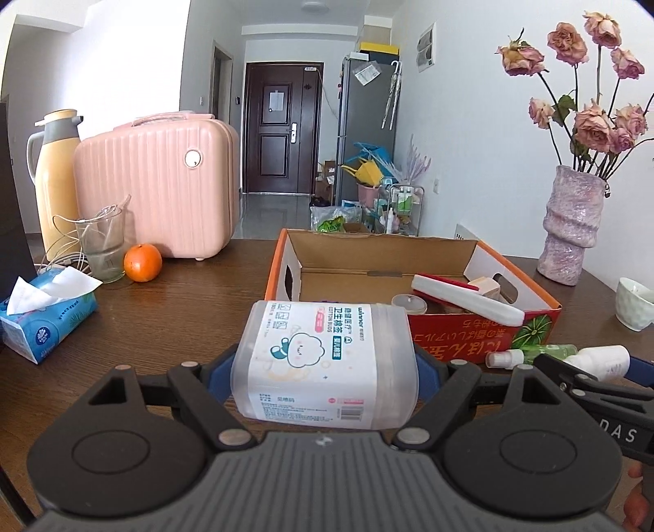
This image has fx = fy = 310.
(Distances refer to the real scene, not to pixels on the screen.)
Prompt: How far is the point at 283,353 from the point at 148,391? Round it.
Response: about 6 cm

Prompt: So how far away from us is the point at 148,391 in this picture? Round it.
Response: about 8 cm

Prompt: What depth does the camera see the point at 424,45 at? Round it.
Response: about 171 cm

Prompt: The point at 313,145 — depth? Round it.
Response: about 437 cm

